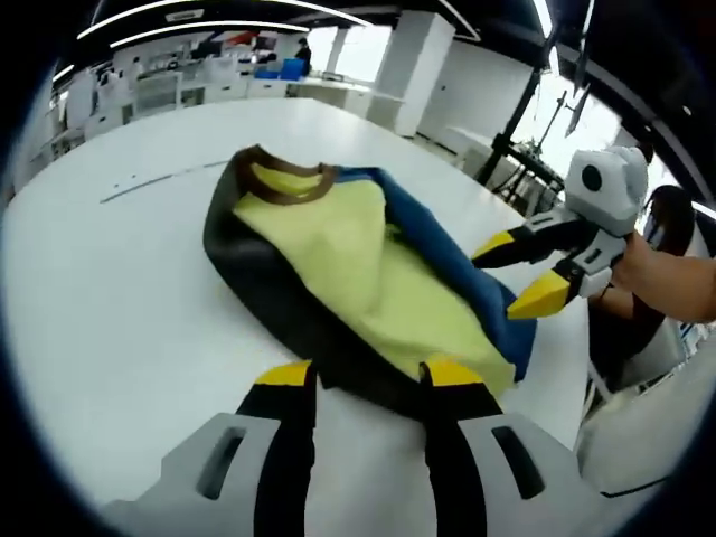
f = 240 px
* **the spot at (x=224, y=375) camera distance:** 4.5 in
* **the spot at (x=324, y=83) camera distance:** 84.0 in
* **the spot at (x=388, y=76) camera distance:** 123.9 in
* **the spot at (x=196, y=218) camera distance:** 7.5 in
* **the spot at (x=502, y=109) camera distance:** 118.3 in
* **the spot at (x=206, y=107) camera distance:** 19.5 in
